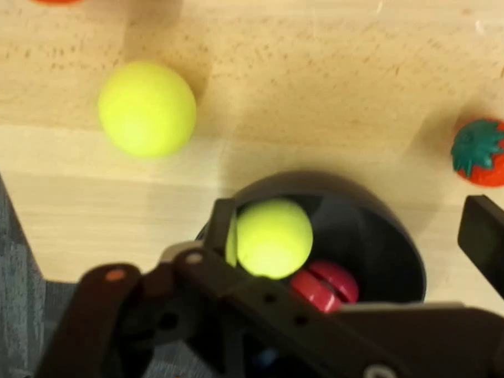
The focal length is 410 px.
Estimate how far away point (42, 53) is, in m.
0.28
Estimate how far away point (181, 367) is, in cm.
186.9
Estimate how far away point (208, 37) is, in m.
0.26
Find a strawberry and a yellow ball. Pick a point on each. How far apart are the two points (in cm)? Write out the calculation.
Strawberry: at (489, 148), depth ≈ 24.5 cm
Yellow ball: at (146, 98), depth ≈ 23.3 cm
Offset across the image ≈ 20.4 cm
Depth offset = 24.5 - 23.3 = 1.2 cm
Total distance = √(offset across the image² + depth offset²) = √(20.4² + 1.2²) = 20.4 cm
